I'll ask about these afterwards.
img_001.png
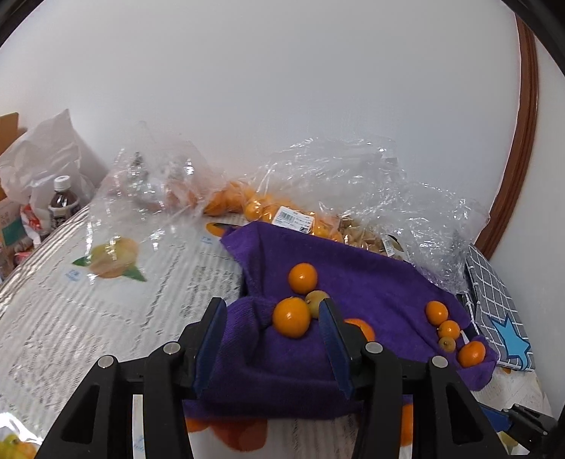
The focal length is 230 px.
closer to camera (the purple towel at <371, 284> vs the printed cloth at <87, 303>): the printed cloth
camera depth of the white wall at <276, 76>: 36.2 centimetres
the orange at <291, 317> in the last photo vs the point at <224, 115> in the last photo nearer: the orange at <291, 317> in the last photo
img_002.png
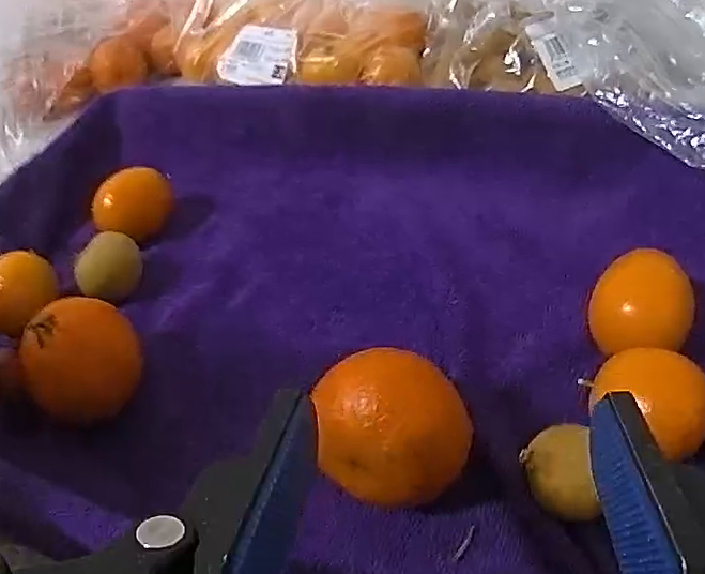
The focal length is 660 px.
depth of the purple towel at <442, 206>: 25.7 centimetres
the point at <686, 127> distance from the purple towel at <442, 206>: 9.9 centimetres
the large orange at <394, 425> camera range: 15.1 centimetres
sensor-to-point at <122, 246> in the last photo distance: 24.7 centimetres
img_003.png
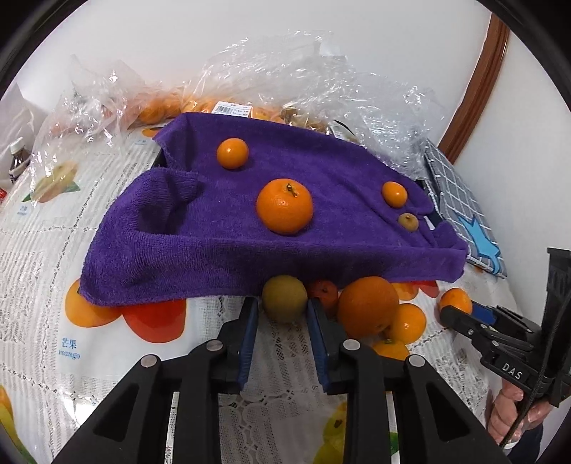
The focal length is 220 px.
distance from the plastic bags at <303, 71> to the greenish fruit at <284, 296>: 38.5 centimetres
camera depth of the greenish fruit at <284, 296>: 11.3 centimetres
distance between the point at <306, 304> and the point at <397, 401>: 7.0 centimetres
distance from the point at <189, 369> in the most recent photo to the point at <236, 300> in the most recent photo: 6.8 centimetres
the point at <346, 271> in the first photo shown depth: 31.0 centimetres
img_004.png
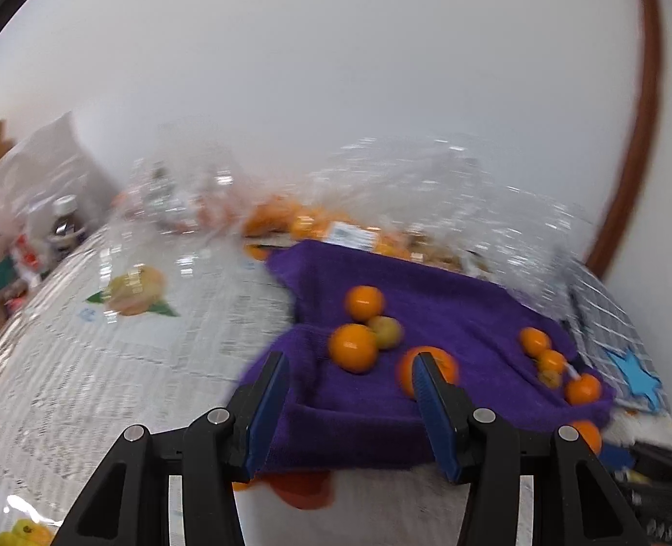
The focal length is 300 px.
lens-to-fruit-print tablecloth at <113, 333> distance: 17.3 centimetres
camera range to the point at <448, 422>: 7.3 centimetres
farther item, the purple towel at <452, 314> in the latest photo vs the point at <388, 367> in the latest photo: the purple towel at <452, 314> in the latest photo
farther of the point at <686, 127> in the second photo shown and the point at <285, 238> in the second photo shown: the point at <285, 238> in the second photo shown
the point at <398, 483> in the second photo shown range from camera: 15.3 centimetres
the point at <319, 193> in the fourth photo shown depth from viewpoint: 39.0 centimetres
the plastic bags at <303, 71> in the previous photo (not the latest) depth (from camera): 29.6 centimetres
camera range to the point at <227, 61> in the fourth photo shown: 34.5 centimetres
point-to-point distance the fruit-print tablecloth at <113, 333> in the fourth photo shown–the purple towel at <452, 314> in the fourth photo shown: 33.2 centimetres
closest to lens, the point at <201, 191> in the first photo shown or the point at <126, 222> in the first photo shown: the point at <126, 222> in the first photo shown
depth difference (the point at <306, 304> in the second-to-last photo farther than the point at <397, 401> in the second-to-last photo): 5.6 centimetres
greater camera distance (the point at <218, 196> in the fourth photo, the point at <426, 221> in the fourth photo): the point at <426, 221> in the fourth photo
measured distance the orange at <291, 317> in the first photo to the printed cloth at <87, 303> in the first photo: 17.8 centimetres
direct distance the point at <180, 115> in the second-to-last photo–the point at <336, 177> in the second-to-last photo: 20.5 centimetres
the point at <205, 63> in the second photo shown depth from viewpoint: 38.5 centimetres
